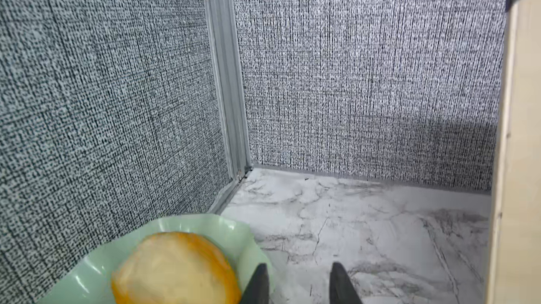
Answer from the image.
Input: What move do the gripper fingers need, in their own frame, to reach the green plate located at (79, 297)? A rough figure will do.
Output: Left 0.23 m, down 0.18 m, forward 0.10 m.
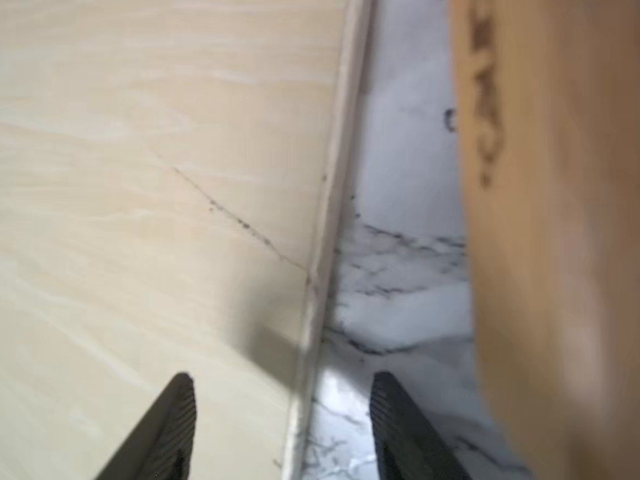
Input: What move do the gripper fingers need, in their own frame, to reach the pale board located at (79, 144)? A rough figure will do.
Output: Left 0.08 m, up 0.04 m, forward 0.06 m.
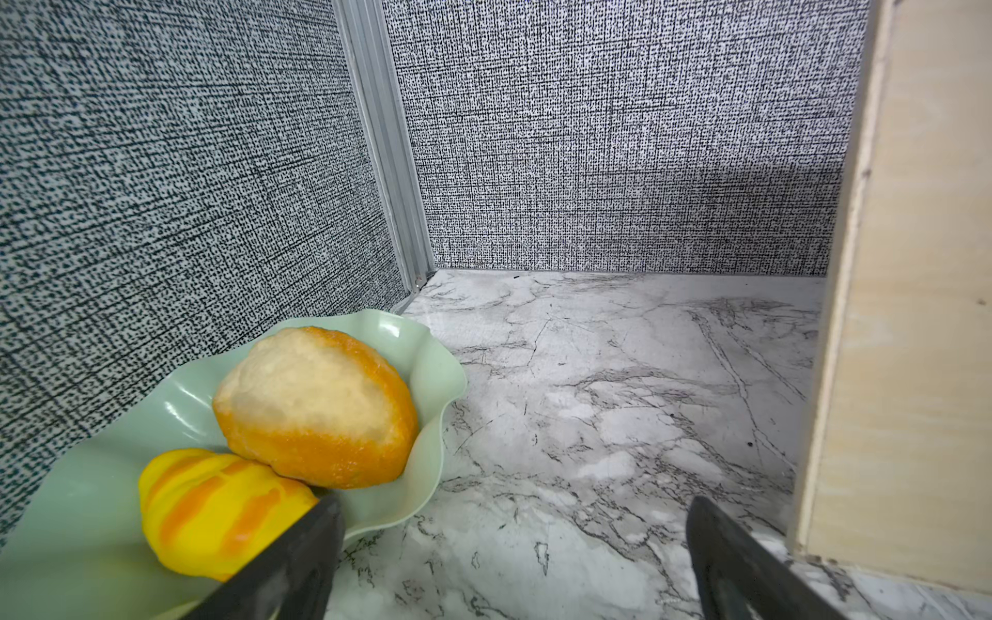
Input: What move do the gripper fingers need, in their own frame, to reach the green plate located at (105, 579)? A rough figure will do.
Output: Left 0.19 m, down 0.09 m, forward 0.03 m.
